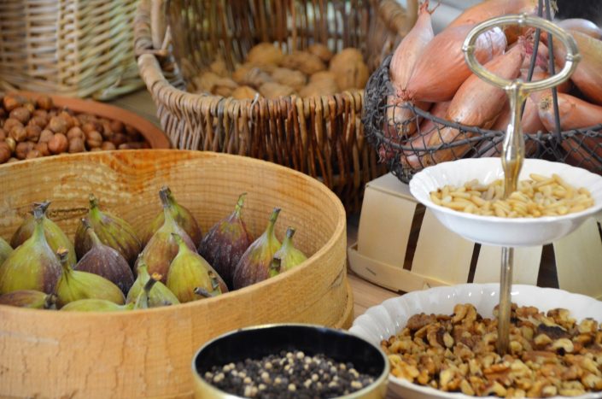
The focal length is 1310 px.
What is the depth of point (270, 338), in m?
0.80
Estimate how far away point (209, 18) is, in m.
1.35
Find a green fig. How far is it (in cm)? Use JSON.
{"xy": [113, 305], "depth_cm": 84.9}
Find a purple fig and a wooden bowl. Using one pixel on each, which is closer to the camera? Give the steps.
Purple fig: at (226, 243), depth: about 95.6 cm
Wooden bowl: at (111, 114), depth: about 127.4 cm
Depths: 95.6 < 127.4
Closer: purple fig
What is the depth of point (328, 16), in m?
1.35
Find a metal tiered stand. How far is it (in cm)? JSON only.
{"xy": [510, 150], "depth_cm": 79.9}
